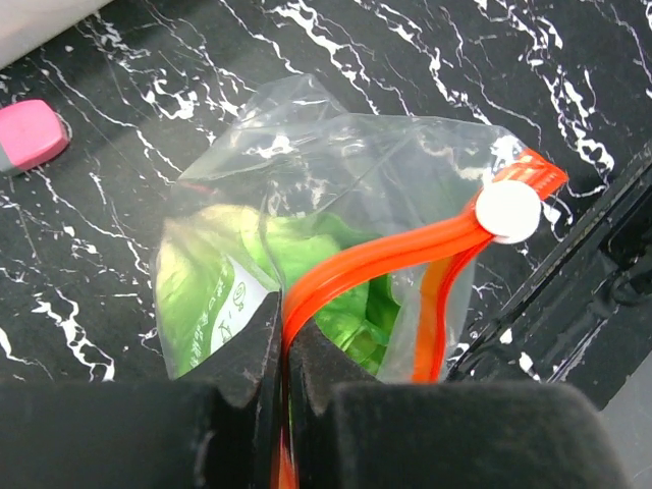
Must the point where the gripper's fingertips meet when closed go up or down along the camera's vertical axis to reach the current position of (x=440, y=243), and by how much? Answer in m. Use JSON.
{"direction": "up", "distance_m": 0.020}

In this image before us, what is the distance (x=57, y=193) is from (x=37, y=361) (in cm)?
13.0

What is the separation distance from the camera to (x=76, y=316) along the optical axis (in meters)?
0.324

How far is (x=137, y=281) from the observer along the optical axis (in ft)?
1.102

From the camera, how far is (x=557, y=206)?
1.393ft

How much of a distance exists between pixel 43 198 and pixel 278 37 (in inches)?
9.18

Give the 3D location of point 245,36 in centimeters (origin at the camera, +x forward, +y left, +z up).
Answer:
(36.8, 6.9, 17.6)

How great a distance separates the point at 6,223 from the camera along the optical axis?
0.316 m

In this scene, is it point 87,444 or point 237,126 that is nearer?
point 87,444

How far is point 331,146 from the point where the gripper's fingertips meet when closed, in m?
0.252

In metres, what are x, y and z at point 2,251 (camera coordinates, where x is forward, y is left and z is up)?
(0.315, 0.246, -0.005)

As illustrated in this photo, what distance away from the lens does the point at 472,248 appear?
12.6 centimetres

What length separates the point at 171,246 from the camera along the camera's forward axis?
13.39 inches

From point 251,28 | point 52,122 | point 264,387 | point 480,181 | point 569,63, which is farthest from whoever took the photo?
point 569,63

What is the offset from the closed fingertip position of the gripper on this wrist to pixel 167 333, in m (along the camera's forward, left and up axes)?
(0.185, 0.110, -0.049)

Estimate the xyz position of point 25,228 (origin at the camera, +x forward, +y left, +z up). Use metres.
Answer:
(0.320, 0.231, 0.012)

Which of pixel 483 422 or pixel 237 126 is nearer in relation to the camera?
pixel 483 422

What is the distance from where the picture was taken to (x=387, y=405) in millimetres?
33

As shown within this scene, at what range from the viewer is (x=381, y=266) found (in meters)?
0.119

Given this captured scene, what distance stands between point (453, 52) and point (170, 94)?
0.838 feet

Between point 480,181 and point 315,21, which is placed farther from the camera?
point 480,181

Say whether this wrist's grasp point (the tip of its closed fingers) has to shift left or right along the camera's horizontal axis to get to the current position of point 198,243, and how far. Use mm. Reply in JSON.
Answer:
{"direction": "left", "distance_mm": 86}

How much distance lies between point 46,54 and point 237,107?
0.156 meters

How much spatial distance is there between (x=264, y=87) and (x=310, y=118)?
0.047 m

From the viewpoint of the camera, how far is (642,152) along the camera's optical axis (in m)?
0.450

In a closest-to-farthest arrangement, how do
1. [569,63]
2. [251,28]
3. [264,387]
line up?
[264,387] < [251,28] < [569,63]

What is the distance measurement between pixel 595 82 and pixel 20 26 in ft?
1.626
